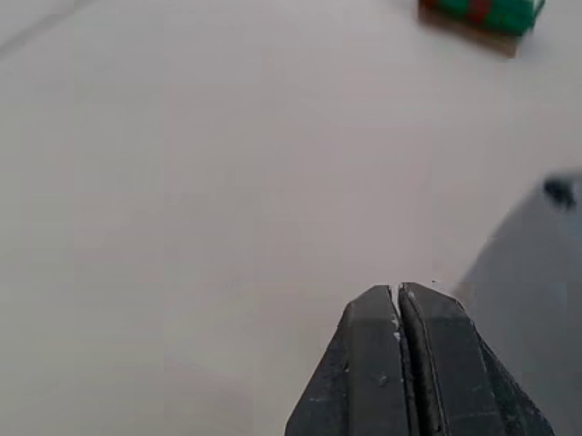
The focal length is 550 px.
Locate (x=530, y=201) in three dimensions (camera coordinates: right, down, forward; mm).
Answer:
(49, -3, 109)

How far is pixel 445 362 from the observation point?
0.07 m

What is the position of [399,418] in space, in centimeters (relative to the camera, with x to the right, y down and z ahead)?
(1.2, 2.3, 6.0)

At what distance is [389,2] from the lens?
0.23 metres

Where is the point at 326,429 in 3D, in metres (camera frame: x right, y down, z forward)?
(0.004, 0.024, 0.062)

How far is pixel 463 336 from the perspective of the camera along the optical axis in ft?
0.23

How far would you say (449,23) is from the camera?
0.22 meters

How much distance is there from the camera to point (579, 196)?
4.11 inches

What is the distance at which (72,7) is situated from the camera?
201mm

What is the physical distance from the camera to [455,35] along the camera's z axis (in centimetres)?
22.2

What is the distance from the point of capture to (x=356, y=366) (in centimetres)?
6.8

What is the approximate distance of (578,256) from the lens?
0.10 m
